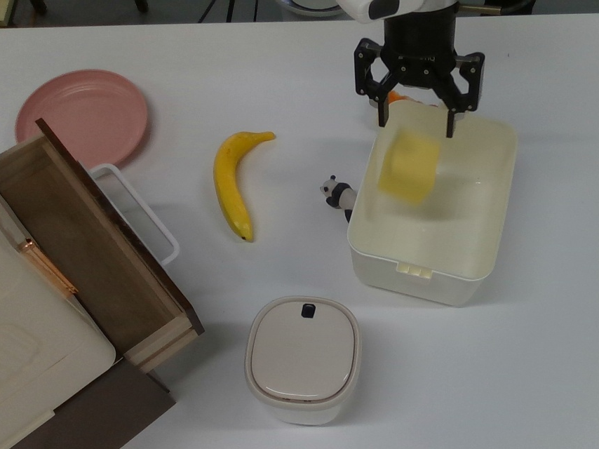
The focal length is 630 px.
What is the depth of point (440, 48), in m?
0.642
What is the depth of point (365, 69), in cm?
70.4
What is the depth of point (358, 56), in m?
0.691
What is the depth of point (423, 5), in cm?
59.3
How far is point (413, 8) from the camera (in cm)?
59.3
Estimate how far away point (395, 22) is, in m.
0.625
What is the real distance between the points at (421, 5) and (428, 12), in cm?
3.7
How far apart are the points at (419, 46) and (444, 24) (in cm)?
3.2
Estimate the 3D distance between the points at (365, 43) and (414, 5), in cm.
11.6
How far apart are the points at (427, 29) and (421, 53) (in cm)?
2.7
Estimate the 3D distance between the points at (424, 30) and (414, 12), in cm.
2.3
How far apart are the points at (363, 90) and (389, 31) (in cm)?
9.7
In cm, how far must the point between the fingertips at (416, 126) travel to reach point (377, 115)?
5.0
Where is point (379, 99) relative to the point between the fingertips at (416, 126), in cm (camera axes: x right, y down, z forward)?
-4.6, -2.5, -2.8
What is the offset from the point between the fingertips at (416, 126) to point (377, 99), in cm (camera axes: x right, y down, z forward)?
-4.8, -2.6, -2.8
